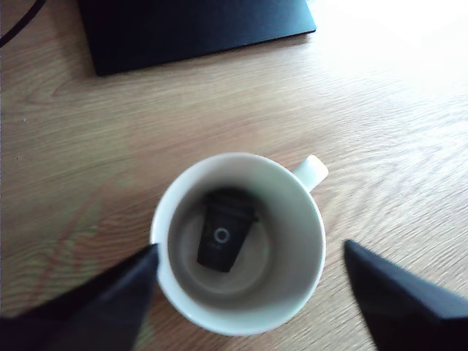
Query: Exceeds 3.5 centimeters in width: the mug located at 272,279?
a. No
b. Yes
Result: b
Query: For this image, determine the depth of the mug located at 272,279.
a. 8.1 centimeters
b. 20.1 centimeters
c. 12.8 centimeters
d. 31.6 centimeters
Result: b
